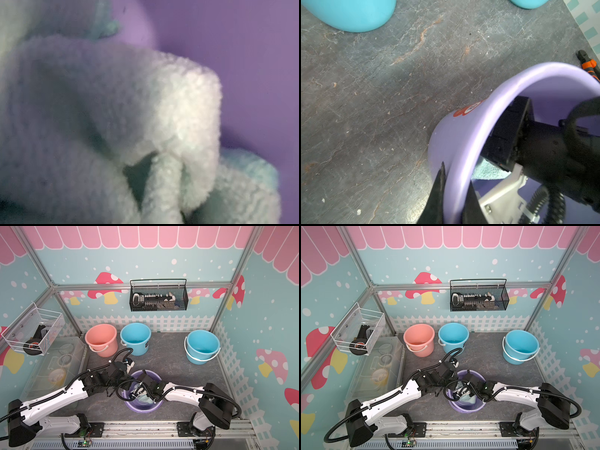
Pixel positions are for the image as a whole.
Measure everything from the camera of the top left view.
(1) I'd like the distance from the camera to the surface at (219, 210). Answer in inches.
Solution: 3.2
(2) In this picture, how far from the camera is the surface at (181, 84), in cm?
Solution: 7.1
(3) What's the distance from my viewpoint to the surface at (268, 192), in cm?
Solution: 7.6
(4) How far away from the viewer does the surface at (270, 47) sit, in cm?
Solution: 6.6
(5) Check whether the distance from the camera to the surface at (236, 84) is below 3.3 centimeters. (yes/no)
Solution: No
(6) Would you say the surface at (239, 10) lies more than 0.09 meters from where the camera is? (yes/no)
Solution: No
